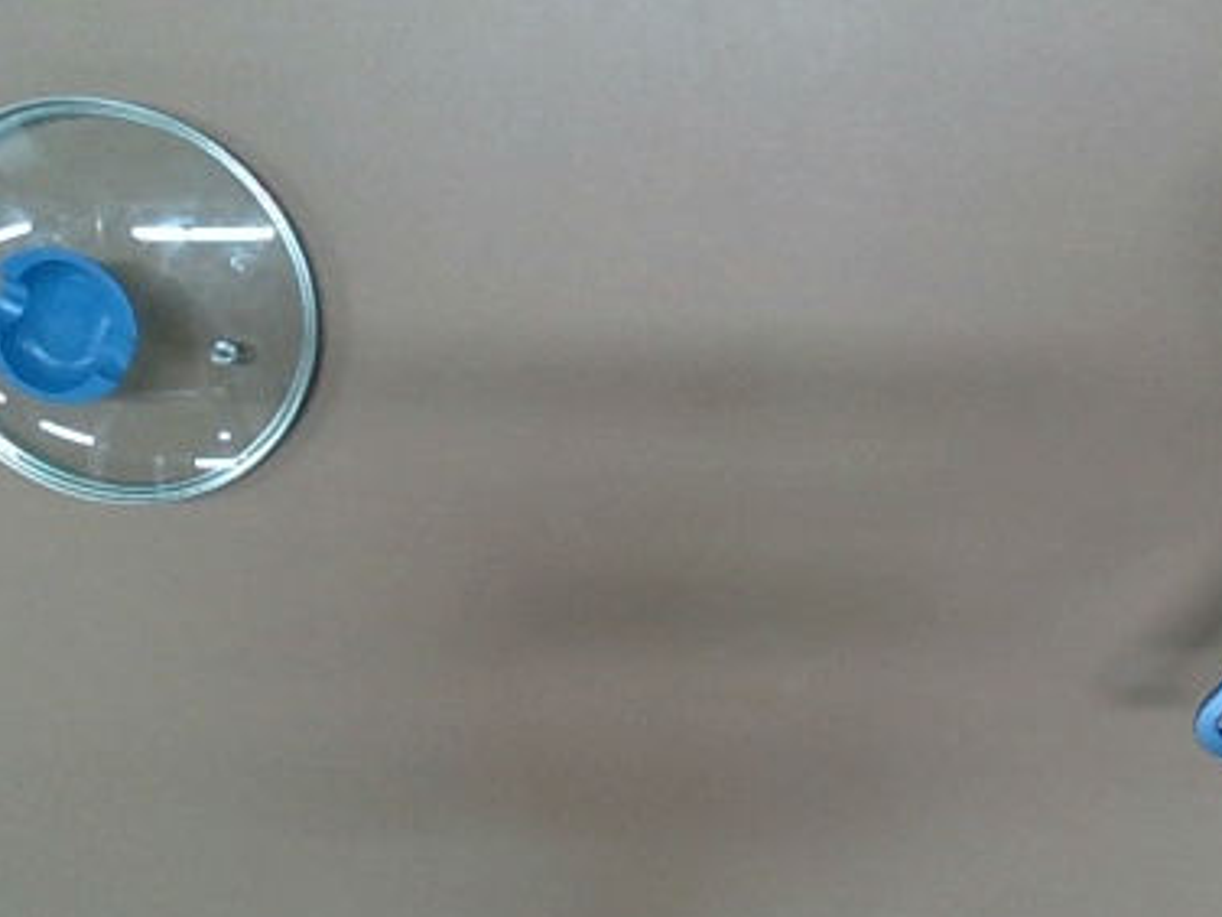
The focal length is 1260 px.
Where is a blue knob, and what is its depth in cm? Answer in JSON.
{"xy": [56, 330], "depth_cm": 48.9}
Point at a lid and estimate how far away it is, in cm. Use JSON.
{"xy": [102, 278], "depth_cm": 47.9}
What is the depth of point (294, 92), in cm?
50.6
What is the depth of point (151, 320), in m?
0.53
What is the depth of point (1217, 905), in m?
0.65
